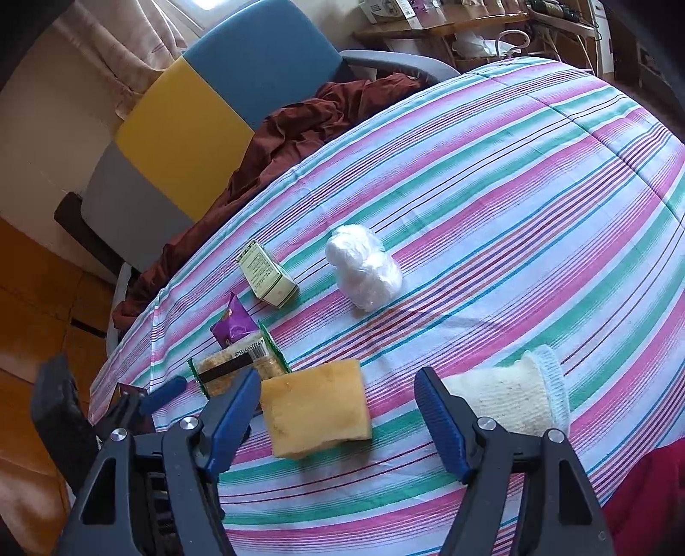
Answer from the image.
Does the soft yellow sponge near x=317, y=406 appear deeper in the image than the surface at x=463, y=175? Return a boolean.
false
I need to know which is nearer the camera, the surface at x=540, y=422 or the surface at x=456, y=306.
the surface at x=540, y=422
Length of the straight line joining the surface at x=456, y=306 and the soft yellow sponge near x=317, y=406?
11.6 centimetres
